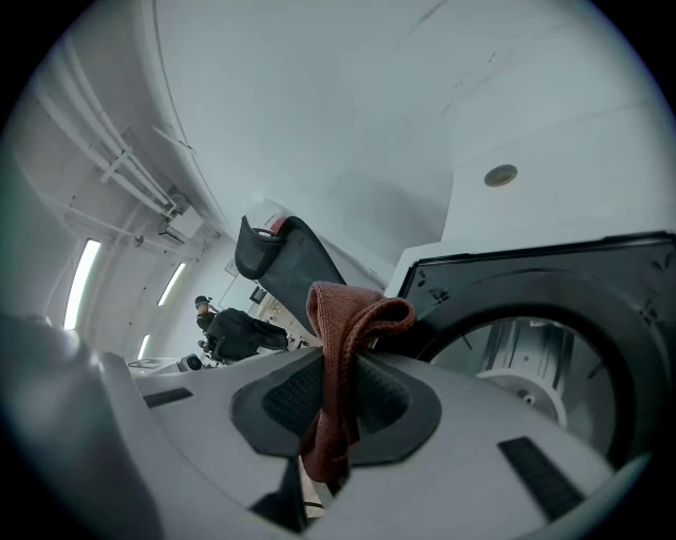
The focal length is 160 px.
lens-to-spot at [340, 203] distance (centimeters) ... 70.6
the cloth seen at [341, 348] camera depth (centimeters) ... 9.4
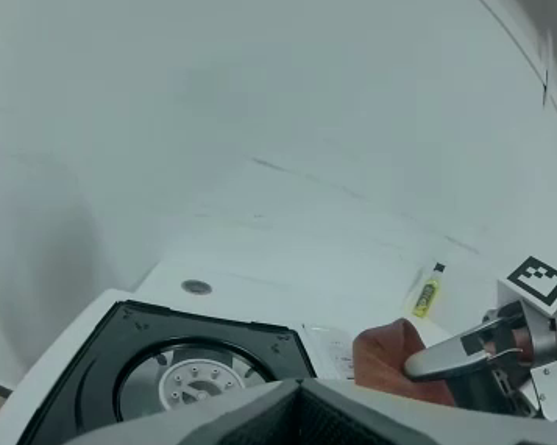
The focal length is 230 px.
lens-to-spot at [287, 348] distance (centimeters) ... 24.0
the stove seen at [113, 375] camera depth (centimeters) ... 13.5
